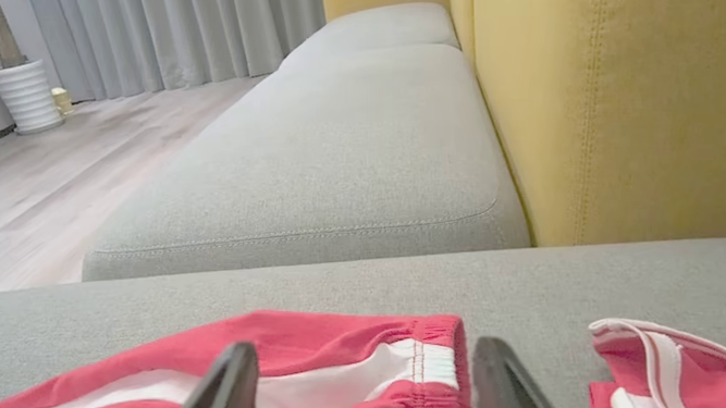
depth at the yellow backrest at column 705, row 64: 45.3 centimeters
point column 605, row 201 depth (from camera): 51.9 centimeters
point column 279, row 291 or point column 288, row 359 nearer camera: Point column 288, row 359
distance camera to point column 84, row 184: 214.4 centimeters
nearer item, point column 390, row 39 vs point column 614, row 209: Point column 614, row 209
